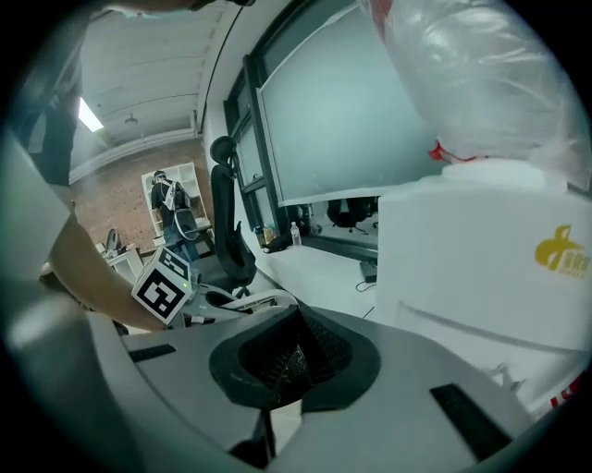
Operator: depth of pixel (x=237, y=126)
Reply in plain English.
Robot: The camera is 4.5ft from pixel (x=237, y=126).
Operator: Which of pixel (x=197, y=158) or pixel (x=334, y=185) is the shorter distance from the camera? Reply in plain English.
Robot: It's pixel (x=334, y=185).
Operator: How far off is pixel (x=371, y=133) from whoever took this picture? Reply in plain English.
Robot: Roughly 1.9ft.
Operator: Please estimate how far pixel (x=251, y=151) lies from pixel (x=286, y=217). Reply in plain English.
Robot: approx 3.1ft
